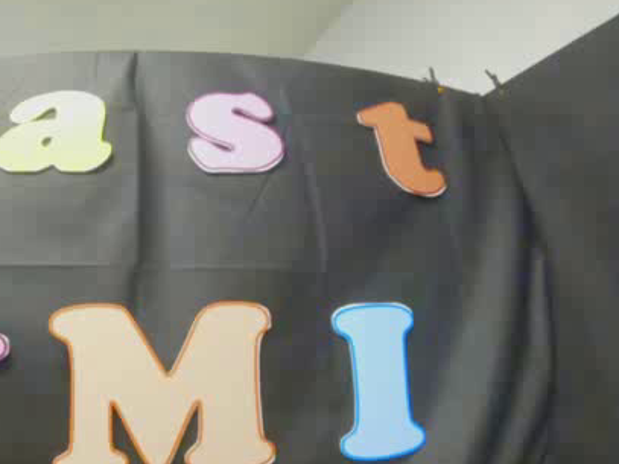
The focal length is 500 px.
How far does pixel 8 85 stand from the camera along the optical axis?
84.1 centimetres

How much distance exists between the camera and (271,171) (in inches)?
35.57

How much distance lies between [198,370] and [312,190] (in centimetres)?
41.7

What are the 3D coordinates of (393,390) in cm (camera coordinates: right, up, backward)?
(15.2, -28.4, -79.2)

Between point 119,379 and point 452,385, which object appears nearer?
point 119,379

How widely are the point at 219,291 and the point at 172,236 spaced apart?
0.127m

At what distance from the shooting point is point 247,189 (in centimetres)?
86.9

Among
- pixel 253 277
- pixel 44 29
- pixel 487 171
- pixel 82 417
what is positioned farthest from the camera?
pixel 44 29

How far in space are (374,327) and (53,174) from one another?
0.618 meters

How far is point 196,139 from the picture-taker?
0.889m

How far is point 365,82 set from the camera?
3.649 ft

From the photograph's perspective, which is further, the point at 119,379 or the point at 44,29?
the point at 44,29

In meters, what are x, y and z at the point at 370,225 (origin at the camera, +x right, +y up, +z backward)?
(0.113, 0.017, -0.920)

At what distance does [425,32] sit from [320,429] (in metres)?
1.357

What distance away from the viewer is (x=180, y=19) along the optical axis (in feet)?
5.704

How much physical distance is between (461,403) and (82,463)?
2.133ft

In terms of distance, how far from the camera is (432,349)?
853mm

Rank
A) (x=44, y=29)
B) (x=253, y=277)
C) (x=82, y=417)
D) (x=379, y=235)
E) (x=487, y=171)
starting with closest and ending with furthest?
(x=82, y=417) → (x=253, y=277) → (x=379, y=235) → (x=487, y=171) → (x=44, y=29)

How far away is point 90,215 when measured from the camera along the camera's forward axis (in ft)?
2.480

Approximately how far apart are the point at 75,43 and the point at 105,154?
3.486ft

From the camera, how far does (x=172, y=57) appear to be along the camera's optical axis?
979 millimetres

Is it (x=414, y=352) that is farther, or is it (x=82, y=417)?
(x=414, y=352)

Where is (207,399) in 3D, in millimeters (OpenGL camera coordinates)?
(-143, -281, -683)
